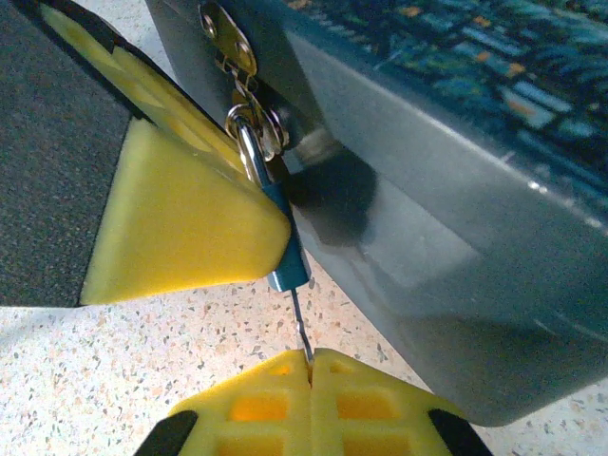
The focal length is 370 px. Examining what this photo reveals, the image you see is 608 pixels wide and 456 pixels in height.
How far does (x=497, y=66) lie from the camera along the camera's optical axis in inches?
1.71

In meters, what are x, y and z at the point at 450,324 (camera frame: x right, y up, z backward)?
(0.032, -0.020, -0.081)

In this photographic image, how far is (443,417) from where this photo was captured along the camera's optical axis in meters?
0.060

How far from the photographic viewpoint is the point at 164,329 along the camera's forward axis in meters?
0.177

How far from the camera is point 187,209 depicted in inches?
2.55

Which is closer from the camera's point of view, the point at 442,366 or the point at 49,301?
the point at 49,301

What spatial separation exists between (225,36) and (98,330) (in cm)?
17.1

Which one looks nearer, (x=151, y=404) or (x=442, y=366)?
(x=442, y=366)

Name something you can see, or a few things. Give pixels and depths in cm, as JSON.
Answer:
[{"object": "small blue padlock", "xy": [294, 266], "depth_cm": 8.6}]

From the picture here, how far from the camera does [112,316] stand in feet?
0.627

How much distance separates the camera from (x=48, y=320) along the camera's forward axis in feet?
0.675

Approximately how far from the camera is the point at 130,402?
0.168m

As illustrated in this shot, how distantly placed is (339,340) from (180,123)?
10.4 centimetres

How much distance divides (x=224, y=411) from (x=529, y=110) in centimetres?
6.4

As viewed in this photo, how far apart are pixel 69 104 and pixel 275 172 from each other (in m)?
0.061

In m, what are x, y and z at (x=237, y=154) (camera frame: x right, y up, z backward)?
(-0.018, 0.020, -0.096)

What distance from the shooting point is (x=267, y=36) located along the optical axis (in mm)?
67

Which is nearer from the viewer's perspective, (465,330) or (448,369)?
(465,330)
